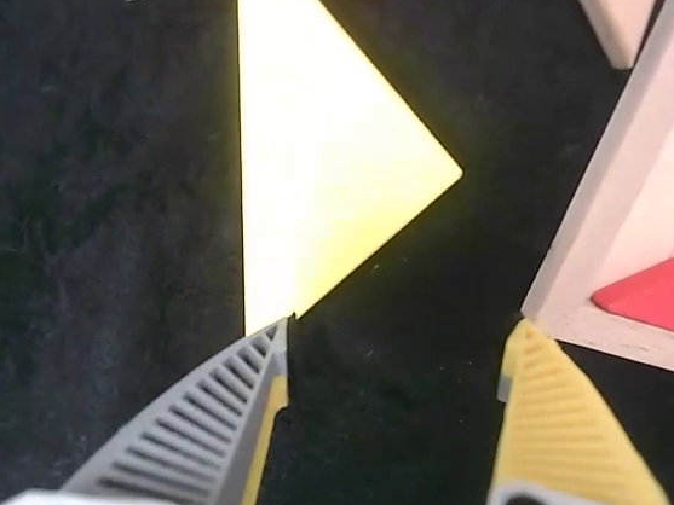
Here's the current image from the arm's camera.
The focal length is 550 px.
dist the yellow triangle at <322, 161> to the spot at pixel <667, 38>	7.4 centimeters
dist the spot at pixel <356, 67> to the spot at pixel <603, 308>	8.1 centimeters
dist the spot at pixel <13, 178> to the spot at pixel <266, 131>	5.9 centimeters
dist the spot at pixel <526, 256> to the spot at pixel <306, 348>	6.0 centimeters
the yellow triangle at <322, 161> depth	11.9 centimeters
